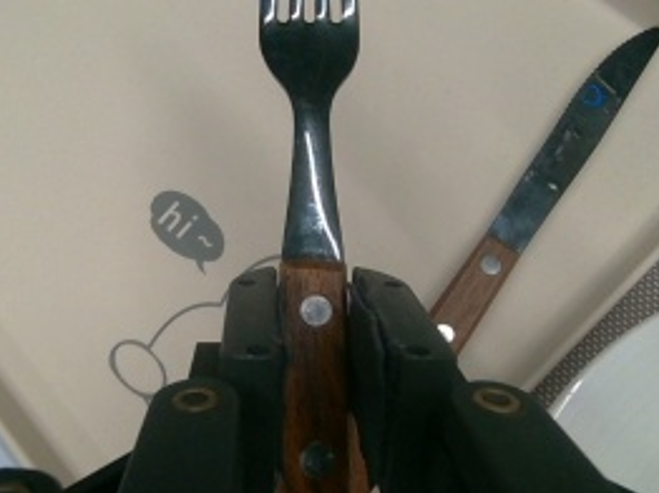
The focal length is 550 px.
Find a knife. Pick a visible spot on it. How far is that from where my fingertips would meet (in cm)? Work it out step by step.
Where the fingertips would meet: pixel (314, 333), depth ≈ 11.2 cm
Knife: pixel (544, 189), depth ≈ 17.9 cm
Forward = object depth - fingertip depth = 17.9 - 11.2 = 6.7 cm
Right of the fingertips ≈ 8.1 cm
Down from the fingertips ≈ -4.3 cm
Straight-line distance = √(forward² + right² + down²) = √(6.7² + 8.1² + (-4.3)²) = 11.4 cm
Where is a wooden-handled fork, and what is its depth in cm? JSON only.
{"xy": [313, 162], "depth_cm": 10.0}
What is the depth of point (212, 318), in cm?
18.0
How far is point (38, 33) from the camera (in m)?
0.215
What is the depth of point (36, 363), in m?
0.179
